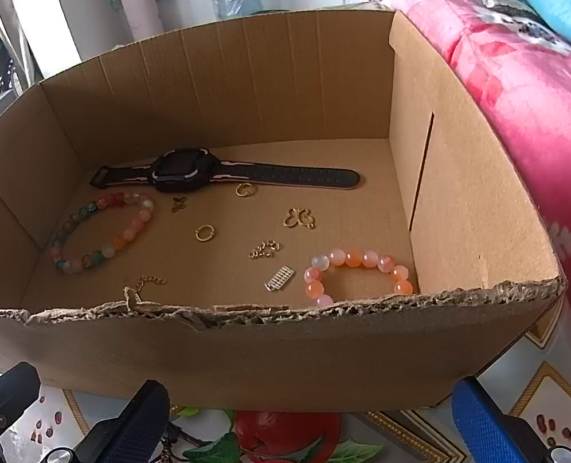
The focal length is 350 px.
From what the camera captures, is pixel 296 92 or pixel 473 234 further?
pixel 296 92

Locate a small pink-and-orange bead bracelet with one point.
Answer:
[356, 274]

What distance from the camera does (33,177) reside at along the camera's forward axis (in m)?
0.238

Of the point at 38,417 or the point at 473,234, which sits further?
the point at 38,417

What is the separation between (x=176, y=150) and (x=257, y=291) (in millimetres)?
160

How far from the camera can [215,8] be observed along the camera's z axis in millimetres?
1744

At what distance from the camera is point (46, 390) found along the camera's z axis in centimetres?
17.0

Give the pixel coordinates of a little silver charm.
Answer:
(277,277)

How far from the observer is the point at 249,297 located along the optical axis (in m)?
0.196

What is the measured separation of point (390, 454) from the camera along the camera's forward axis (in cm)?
13.0

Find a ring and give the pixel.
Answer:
(203, 232)

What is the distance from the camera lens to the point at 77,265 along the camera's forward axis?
0.229m

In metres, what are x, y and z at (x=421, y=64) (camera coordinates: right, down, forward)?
(0.068, -0.090, 0.160)

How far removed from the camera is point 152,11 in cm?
164.8

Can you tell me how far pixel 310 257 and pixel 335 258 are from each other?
15 mm

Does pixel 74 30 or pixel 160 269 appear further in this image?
pixel 74 30

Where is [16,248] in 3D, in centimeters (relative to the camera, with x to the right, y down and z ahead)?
(-21.5, 0.3, 22.1)

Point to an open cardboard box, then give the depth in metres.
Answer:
[211,352], 0.083 metres

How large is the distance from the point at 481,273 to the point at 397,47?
17.2cm

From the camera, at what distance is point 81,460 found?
60 mm

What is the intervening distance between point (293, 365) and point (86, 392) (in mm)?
152
